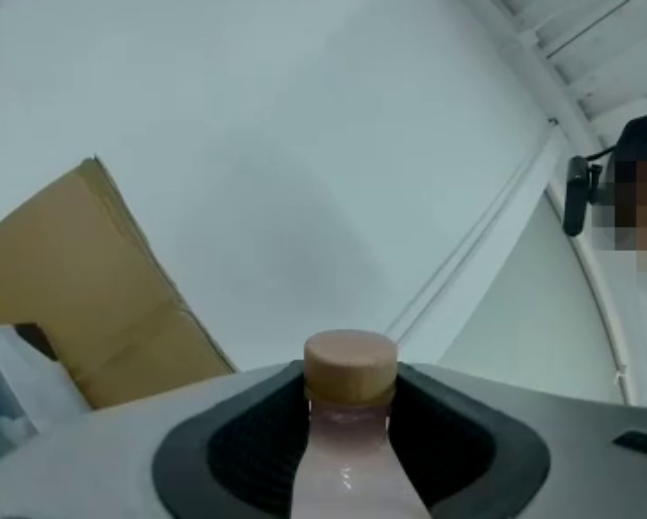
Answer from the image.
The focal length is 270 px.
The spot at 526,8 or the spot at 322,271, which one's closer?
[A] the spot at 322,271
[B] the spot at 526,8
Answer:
A
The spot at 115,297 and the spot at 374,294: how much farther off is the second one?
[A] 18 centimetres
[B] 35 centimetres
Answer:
A
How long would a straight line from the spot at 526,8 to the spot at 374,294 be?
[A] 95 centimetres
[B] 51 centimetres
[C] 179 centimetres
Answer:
C
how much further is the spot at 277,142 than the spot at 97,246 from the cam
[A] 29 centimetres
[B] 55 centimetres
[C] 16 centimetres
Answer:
C
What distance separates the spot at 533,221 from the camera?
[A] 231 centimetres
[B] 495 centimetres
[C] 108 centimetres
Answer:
C
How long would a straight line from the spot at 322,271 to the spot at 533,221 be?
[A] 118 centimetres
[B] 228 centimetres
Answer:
A
